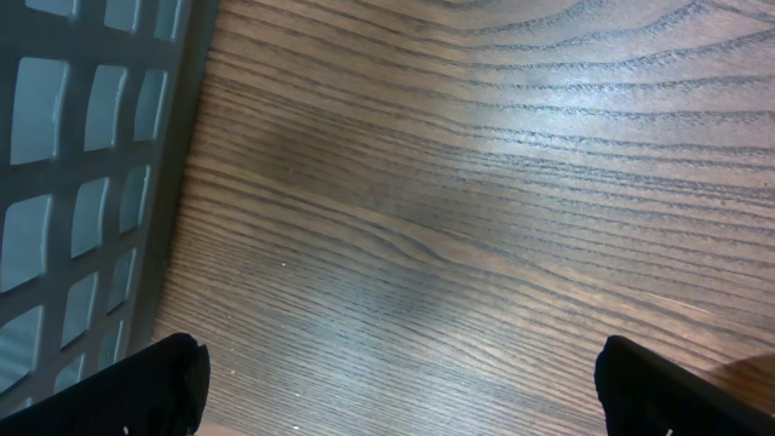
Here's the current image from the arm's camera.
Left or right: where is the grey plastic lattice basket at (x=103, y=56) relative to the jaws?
left
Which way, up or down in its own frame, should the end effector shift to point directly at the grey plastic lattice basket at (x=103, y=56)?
up
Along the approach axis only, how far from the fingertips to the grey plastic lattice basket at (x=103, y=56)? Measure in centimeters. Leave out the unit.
4.5
